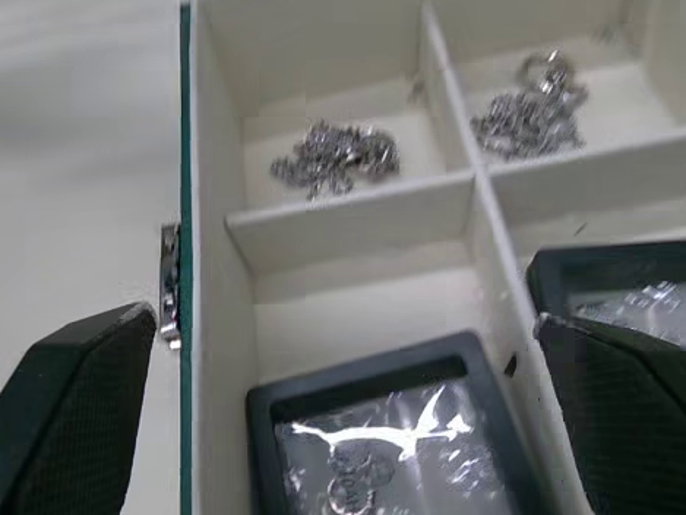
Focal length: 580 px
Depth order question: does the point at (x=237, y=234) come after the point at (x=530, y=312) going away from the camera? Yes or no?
Yes.
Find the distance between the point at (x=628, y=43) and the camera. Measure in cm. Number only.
22.9
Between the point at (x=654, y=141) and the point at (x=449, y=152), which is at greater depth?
point at (x=449, y=152)
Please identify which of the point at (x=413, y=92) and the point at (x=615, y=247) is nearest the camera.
point at (x=615, y=247)
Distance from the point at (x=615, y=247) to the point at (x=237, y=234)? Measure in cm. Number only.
10.9
